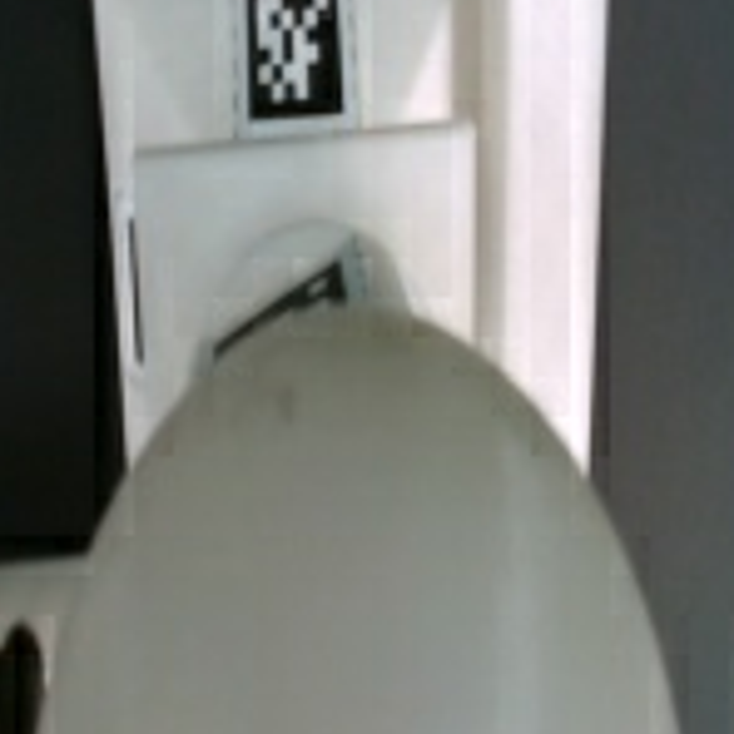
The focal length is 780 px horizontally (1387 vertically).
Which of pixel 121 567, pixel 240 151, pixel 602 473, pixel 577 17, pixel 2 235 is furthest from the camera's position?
pixel 602 473

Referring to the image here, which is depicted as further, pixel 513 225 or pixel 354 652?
pixel 513 225

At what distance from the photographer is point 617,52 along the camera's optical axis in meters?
0.19

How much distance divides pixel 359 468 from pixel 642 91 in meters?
0.15

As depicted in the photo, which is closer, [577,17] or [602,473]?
[577,17]

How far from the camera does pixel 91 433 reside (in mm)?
194

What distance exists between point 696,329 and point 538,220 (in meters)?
0.07

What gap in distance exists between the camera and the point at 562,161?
0.17 meters

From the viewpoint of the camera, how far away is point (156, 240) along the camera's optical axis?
0.417ft

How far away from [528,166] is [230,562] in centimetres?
11.4

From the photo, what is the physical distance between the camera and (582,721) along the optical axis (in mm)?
70

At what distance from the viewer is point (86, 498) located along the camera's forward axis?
19.7 centimetres

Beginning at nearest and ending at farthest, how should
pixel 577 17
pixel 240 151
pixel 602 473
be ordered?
pixel 240 151 < pixel 577 17 < pixel 602 473

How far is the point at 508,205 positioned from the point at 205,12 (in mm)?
70

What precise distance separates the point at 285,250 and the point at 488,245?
68 millimetres

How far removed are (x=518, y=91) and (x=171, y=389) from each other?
7.9 centimetres

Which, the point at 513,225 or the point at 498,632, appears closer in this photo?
the point at 498,632

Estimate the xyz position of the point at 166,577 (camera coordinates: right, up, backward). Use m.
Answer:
(-0.017, -0.010, -0.067)

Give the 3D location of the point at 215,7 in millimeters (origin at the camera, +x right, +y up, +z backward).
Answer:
(-33, 45, -170)

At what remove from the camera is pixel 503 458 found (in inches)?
2.82

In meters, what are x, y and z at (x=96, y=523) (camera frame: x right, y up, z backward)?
(-0.069, -0.022, -0.198)

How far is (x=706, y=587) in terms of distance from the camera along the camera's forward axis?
0.23m

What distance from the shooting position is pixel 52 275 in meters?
0.18
